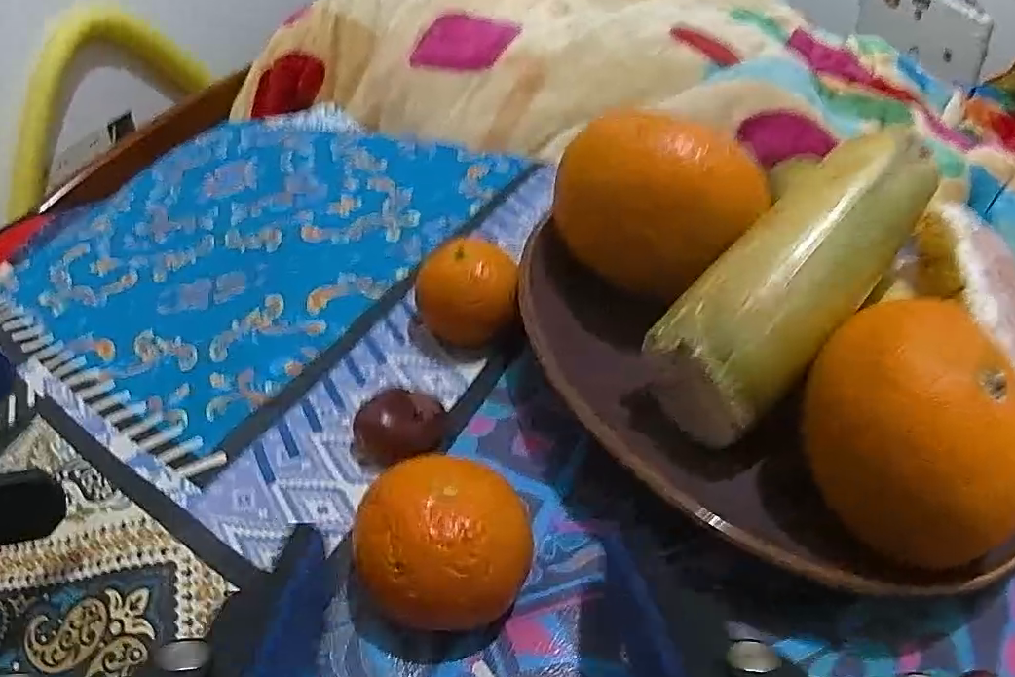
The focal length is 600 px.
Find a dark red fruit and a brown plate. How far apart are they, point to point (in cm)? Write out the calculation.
Dark red fruit: pixel (395, 423), depth ≈ 15.0 cm
Brown plate: pixel (763, 518), depth ≈ 12.1 cm
Gap across the image ≈ 8.6 cm
Depth gap = 15.0 − 12.1 = 2.9 cm
Total distance = √(gap across the image² + depth gap²) = √(8.6² + 2.9²) = 9.1 cm
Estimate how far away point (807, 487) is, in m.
0.132
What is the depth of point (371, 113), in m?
0.510
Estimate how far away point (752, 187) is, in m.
0.145
